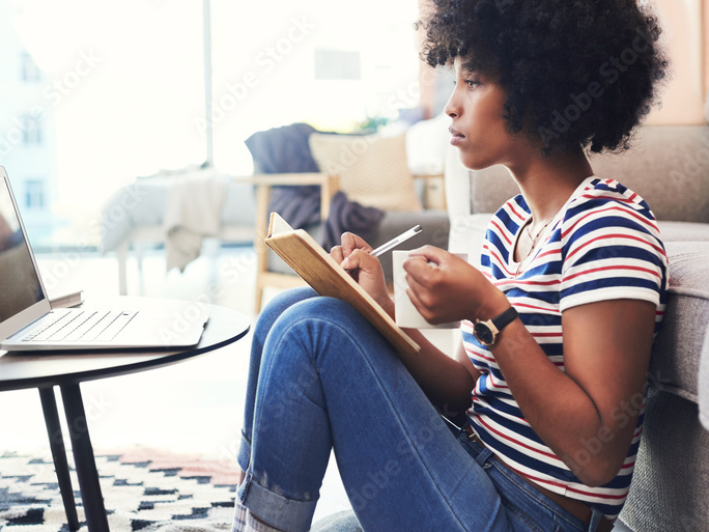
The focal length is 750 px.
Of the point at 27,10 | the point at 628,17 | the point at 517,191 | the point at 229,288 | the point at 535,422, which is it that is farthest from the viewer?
the point at 27,10

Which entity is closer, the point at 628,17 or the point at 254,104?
the point at 628,17

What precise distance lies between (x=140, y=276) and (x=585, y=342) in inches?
141

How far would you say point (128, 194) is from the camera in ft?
12.3

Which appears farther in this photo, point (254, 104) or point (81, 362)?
point (254, 104)

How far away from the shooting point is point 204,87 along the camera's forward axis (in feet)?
19.7

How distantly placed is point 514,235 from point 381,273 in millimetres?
178

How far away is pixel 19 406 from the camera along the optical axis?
6.54 feet

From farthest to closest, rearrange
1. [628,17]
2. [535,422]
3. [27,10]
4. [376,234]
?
[27,10] > [376,234] > [628,17] > [535,422]

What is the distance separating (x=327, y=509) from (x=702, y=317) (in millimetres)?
787

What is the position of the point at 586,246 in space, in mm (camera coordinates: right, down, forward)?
(226, -19, 750)

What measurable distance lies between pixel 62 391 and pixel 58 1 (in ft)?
18.2

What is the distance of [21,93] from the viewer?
558 cm

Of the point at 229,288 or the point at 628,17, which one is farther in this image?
the point at 229,288

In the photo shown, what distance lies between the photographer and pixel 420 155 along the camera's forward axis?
12.4 feet

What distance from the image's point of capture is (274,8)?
5.96m

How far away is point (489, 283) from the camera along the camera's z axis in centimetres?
75

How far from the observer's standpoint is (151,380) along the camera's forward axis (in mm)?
2318

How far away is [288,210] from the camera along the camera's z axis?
11.0ft

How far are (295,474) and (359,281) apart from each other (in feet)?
0.86

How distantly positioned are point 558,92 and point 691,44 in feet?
7.04

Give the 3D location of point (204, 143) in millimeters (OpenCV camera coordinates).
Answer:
(-1225, -1000, 6092)

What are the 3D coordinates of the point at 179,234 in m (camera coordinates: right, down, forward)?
(-0.90, -0.16, 3.83)
